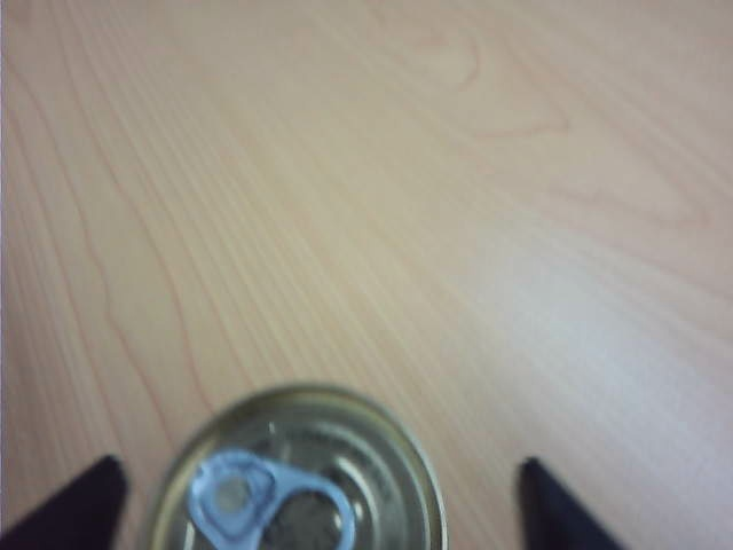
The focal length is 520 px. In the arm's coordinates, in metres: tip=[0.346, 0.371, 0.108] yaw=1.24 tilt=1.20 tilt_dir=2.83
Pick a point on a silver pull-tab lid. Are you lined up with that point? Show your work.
Silver pull-tab lid: at (304, 482)
Spot straight below the gripper: (344, 526)
Error right in the picture ~ -0.011 m
Error up in the picture ~ 0.010 m
Picture right, in the arm's axes = (cos(yaw), sin(yaw)) = (cos(1.24), sin(1.24)) = (0.325, 0.946)
Picture up, in the arm's axes = (-sin(yaw), cos(yaw)) = (-0.946, 0.325)
Move = error right * picture right + error up * picture up = -0.011 * (0.325, 0.946) + 0.010 * (-0.946, 0.325) = (-0.013, -0.007) m
Goal = tip + move = (0.346, 0.371) + (-0.013, -0.007) = (0.333, 0.364) m
Distance to move = sqrt((-0.013)**2 + (-0.007)**2) = 0.015 m
Lined up (within 0.02 m)? 0.015 < 0.02, so yes
